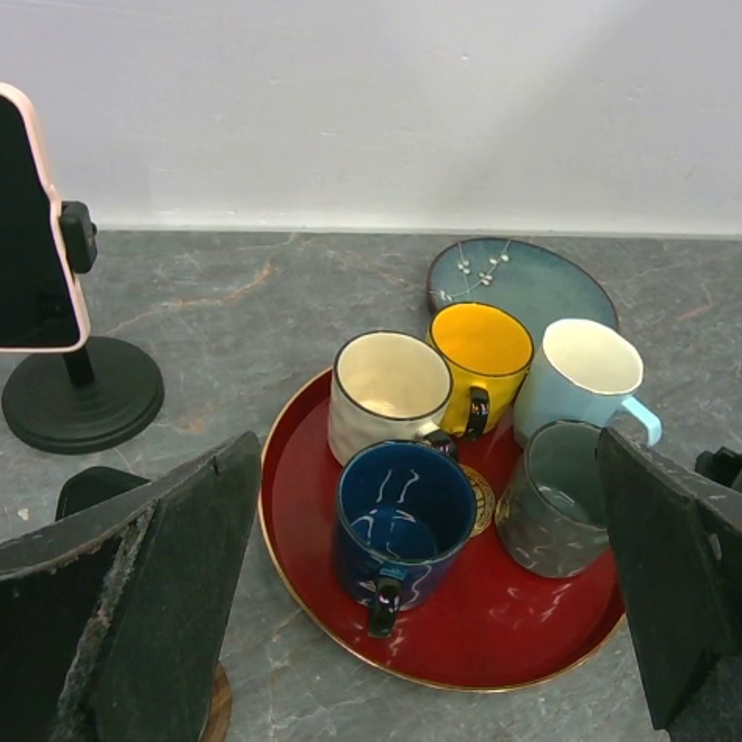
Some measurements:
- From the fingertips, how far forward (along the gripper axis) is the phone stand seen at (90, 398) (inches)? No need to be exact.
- ~8 inches
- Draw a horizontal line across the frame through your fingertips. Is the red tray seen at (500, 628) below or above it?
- Below
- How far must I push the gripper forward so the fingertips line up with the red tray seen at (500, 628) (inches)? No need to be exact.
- ~2 inches
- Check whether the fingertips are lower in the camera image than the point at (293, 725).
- No
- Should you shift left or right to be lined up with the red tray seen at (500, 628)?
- Right
